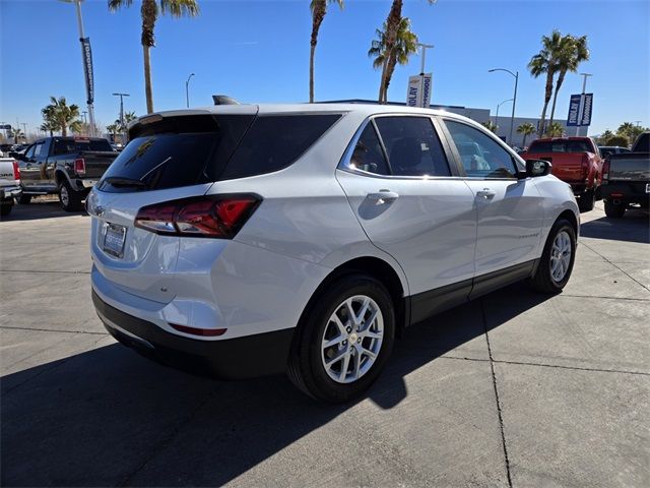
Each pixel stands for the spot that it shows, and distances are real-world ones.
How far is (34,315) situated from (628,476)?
4.86m

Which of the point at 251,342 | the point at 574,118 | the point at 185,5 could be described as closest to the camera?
the point at 251,342

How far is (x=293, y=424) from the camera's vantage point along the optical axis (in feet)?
8.80

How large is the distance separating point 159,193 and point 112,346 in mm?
1993

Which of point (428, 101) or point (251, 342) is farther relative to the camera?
point (428, 101)

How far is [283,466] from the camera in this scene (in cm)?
234

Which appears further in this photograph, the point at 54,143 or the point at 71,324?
the point at 54,143

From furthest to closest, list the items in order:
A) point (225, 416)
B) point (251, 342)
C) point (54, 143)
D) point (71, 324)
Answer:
point (54, 143) → point (71, 324) → point (225, 416) → point (251, 342)

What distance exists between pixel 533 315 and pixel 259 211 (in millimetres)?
3258

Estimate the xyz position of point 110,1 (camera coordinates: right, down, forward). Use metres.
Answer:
(-8.27, -9.32, 17.70)

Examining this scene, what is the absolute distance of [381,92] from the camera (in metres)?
21.2

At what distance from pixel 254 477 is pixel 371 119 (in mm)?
2207

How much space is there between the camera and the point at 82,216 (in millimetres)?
11617

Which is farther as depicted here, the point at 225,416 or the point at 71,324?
the point at 71,324

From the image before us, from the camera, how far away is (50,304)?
4.77 metres

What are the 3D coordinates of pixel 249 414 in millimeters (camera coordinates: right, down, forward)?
(-460, 1033, 2795)

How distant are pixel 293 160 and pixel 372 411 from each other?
1582mm

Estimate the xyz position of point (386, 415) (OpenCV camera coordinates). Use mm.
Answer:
(370, 1031, 2771)

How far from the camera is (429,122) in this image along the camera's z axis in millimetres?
3535

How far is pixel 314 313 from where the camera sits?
8.38ft

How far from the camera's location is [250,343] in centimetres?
234

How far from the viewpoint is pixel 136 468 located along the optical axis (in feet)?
7.61

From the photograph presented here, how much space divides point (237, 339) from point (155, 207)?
0.77 m
